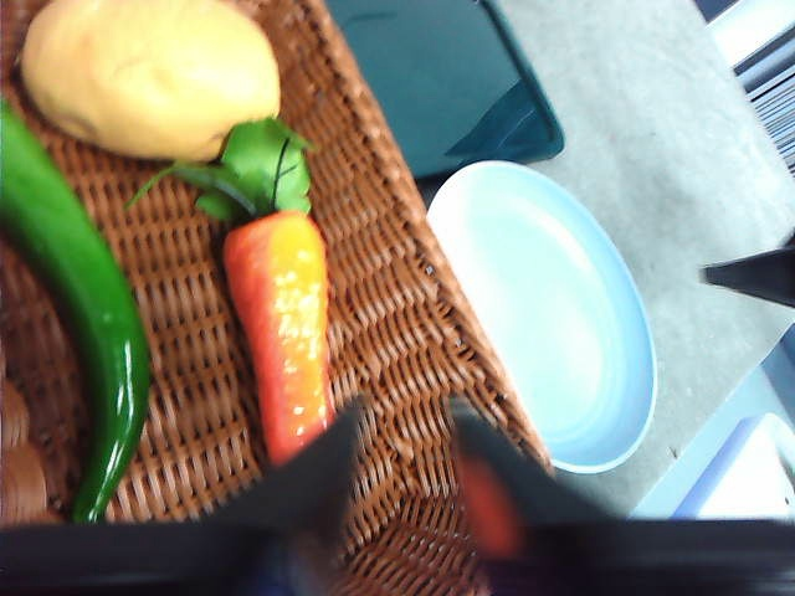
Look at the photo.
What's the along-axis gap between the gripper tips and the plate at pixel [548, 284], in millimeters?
249 millimeters
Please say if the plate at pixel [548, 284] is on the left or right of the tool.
right
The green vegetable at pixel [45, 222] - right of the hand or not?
no
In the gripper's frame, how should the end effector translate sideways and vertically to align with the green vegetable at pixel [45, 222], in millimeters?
left by 118 millimeters; up by 30 millimeters
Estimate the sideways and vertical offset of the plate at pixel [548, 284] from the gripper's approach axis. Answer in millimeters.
right by 97 millimeters; down by 54 millimeters
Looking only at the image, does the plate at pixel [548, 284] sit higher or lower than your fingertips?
higher
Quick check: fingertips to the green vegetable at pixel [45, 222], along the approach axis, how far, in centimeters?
6.7 centimeters
